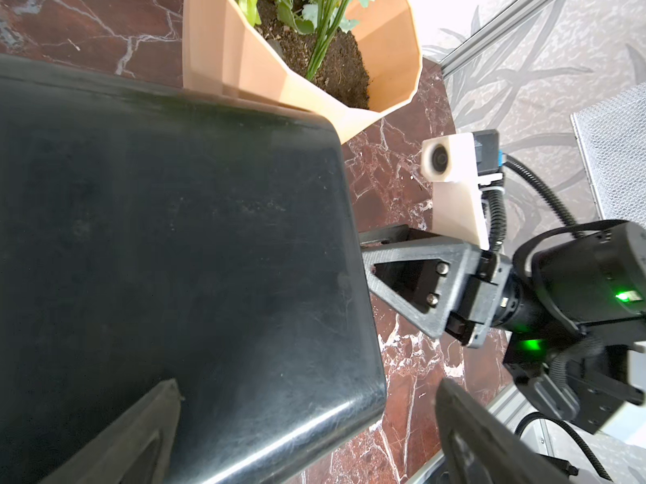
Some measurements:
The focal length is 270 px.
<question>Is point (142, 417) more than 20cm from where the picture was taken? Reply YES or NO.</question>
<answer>NO</answer>
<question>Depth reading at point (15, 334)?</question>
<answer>7.4cm</answer>
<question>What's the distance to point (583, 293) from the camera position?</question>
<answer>19.4cm</answer>
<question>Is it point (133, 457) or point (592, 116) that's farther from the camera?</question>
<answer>Point (592, 116)</answer>
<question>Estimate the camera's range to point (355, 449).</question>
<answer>35.6cm</answer>
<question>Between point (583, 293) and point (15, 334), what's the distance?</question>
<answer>29.0cm</answer>
